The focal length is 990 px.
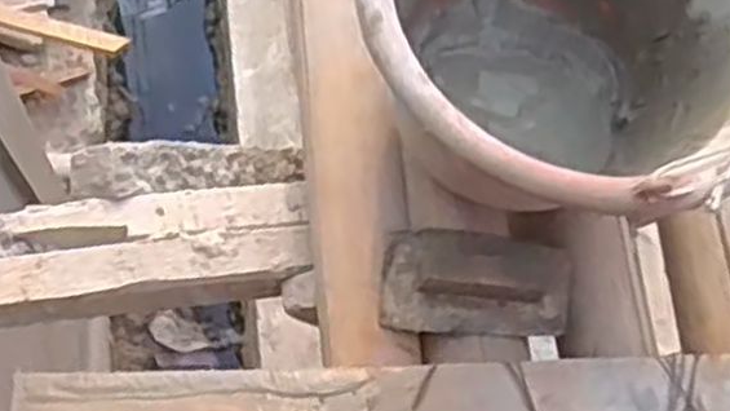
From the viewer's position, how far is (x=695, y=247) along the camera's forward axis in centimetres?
69.3

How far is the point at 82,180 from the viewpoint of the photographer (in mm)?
696

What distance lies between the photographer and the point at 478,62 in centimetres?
67.3

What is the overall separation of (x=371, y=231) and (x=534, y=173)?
166mm

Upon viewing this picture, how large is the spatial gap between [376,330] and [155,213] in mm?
185

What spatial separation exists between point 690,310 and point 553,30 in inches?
8.22

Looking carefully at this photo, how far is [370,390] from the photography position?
394mm

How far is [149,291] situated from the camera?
26.62 inches

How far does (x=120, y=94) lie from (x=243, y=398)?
2.075 m

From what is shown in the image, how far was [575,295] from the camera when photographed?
2.123 ft

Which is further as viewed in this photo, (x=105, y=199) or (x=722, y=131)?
(x=105, y=199)

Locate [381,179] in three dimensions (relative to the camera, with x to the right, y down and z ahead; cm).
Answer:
(1.0, -1.7, 65.7)

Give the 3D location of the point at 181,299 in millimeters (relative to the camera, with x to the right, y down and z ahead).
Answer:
(-131, 67, 692)

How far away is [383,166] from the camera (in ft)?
2.165

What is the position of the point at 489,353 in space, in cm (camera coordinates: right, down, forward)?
(7.7, 9.4, 63.8)

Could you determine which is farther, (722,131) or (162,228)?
(162,228)

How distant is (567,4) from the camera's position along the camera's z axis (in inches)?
26.83

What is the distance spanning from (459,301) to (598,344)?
0.092 m

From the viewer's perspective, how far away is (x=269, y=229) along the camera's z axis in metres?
0.698

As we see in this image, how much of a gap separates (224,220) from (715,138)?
0.320 metres
